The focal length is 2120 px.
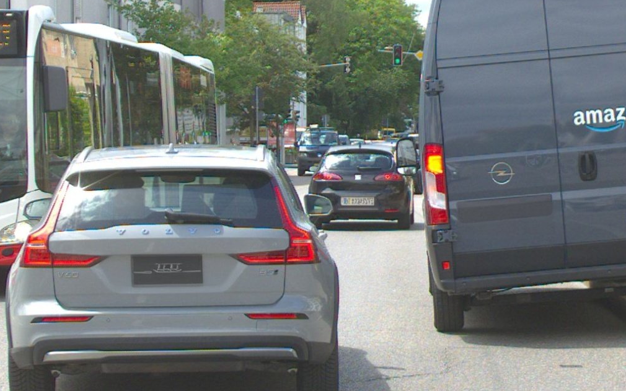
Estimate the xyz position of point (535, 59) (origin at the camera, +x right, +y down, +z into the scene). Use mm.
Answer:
(1647, -1004, 15737)

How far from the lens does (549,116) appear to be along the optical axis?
15657 mm

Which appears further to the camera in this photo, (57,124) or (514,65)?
(57,124)

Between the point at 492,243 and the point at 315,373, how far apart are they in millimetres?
4716

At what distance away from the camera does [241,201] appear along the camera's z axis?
12.8 m

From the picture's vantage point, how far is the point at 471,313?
1631 centimetres

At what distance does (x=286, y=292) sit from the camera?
1100 centimetres

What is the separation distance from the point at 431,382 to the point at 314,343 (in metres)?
2.43

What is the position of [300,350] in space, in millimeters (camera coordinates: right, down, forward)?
(-64, 799, 11031)

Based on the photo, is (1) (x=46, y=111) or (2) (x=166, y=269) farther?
(1) (x=46, y=111)

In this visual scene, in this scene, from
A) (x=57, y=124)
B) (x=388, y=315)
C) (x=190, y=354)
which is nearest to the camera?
(x=190, y=354)

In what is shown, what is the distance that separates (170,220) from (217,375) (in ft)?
6.38

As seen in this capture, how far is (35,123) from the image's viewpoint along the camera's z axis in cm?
2277

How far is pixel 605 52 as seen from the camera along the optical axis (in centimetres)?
1570

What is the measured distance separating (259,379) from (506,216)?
15.6 feet

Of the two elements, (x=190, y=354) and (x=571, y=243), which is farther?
(x=571, y=243)

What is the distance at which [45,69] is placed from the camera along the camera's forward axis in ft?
72.4

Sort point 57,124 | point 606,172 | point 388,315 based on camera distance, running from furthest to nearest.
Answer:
point 57,124 > point 388,315 > point 606,172

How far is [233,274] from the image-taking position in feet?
36.2

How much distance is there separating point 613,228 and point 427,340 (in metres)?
1.64

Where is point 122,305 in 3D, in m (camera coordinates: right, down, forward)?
(-0.98, 0.57, 10.97)

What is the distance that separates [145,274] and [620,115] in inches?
225

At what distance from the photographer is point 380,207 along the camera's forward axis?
35149 mm
